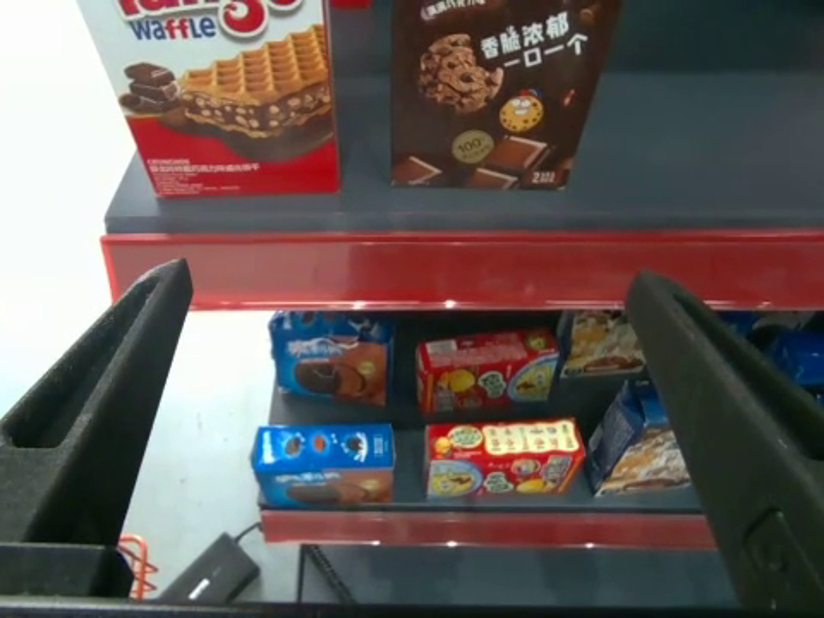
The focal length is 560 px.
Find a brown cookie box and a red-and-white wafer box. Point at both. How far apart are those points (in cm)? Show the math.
Brown cookie box: at (503, 95), depth ~ 25.3 cm
Red-and-white wafer box: at (227, 95), depth ~ 25.9 cm
Difference in the image plane ~ 12.7 cm
Depth difference = 25.9 - 25.3 = 0.6 cm
Straight-line distance = sqrt(difference in the image plane**2 + depth difference**2) = sqrt(12.7**2 + 0.6**2) = 12.7 cm
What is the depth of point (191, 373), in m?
1.40
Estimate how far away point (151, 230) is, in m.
0.30
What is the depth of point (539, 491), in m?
0.60
